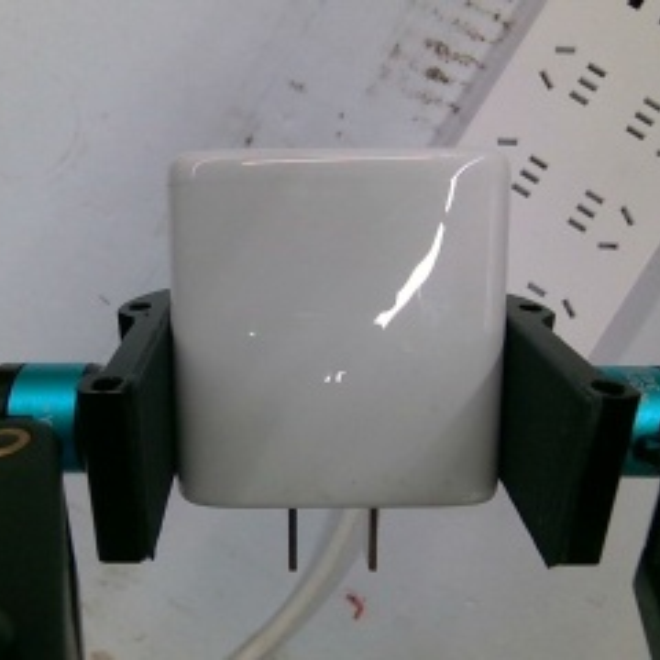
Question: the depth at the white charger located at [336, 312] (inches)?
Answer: 3.6

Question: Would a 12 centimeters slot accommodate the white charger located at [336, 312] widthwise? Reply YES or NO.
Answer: YES.

